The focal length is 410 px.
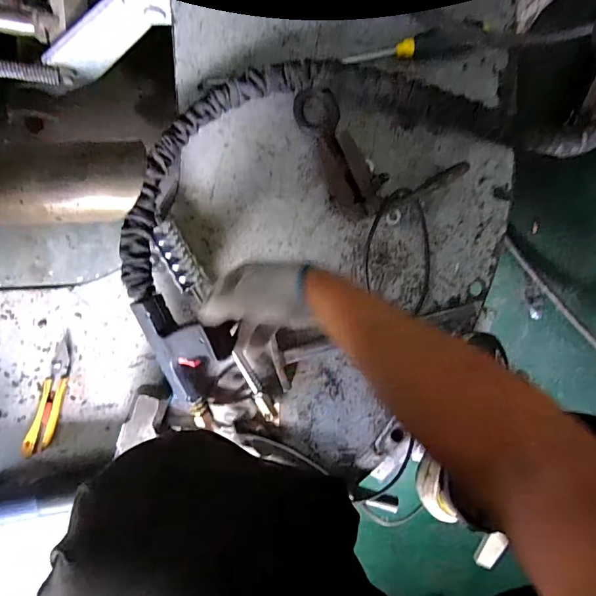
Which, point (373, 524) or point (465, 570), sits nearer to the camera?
point (465, 570)

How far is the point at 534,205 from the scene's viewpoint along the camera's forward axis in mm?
1186

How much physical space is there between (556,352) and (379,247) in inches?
33.30

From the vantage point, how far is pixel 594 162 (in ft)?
3.541

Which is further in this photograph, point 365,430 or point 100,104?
point 100,104

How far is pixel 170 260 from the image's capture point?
571 millimetres

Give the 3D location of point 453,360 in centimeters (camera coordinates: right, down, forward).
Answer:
(11.8, 4.7, 31.1)

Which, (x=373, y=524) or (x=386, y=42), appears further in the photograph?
(x=373, y=524)

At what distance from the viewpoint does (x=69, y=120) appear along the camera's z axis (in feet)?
3.235

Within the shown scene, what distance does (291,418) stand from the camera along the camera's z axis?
2.091 feet

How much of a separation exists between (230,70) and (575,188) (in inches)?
40.04

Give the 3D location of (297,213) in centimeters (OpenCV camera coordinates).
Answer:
(-0.1, -12.6, 61.1)

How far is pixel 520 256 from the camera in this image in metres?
1.129

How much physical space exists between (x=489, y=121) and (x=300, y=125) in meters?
0.266

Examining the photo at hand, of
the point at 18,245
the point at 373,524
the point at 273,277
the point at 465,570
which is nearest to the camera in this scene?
the point at 273,277

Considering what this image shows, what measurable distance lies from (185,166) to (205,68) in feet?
0.460

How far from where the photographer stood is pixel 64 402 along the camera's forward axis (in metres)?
0.621

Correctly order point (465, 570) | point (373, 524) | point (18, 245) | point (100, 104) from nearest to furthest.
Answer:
point (465, 570), point (373, 524), point (100, 104), point (18, 245)

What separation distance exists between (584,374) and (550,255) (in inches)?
13.75

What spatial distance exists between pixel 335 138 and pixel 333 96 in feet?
0.217

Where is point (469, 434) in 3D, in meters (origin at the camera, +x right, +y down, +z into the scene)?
(0.124, 0.099, 0.296)

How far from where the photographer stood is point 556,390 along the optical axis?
1164 millimetres

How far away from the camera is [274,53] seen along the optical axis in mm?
578
